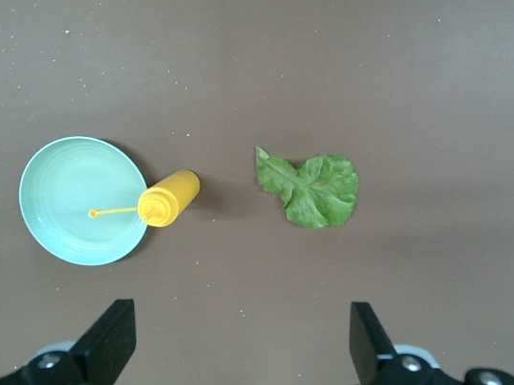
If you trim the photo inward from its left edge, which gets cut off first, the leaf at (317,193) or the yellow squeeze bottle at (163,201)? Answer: the yellow squeeze bottle
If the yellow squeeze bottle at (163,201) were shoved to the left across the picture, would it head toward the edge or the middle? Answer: the edge
